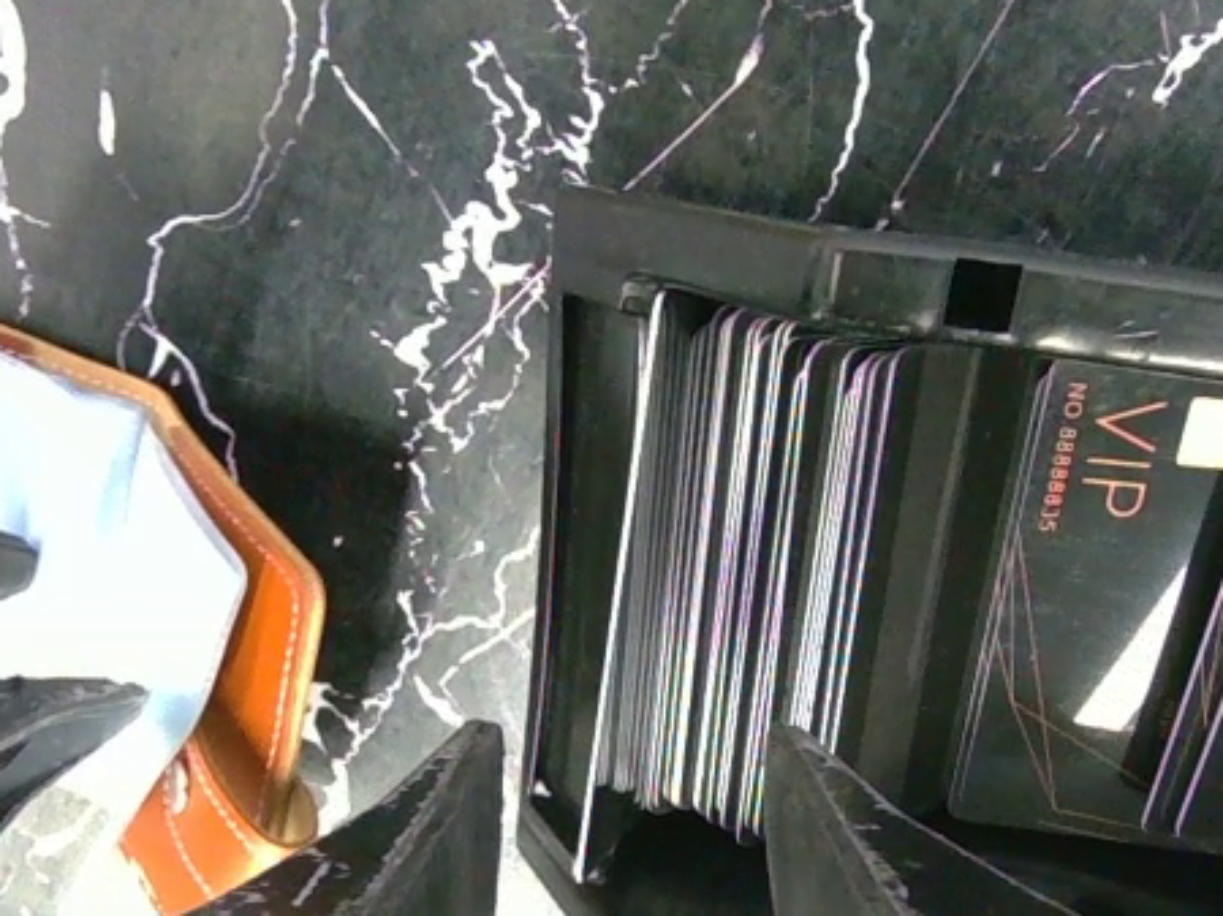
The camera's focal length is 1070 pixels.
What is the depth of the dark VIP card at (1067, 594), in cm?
17.8
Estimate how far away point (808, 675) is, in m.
0.171
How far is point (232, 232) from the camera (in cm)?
19.6
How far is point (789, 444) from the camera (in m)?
0.157
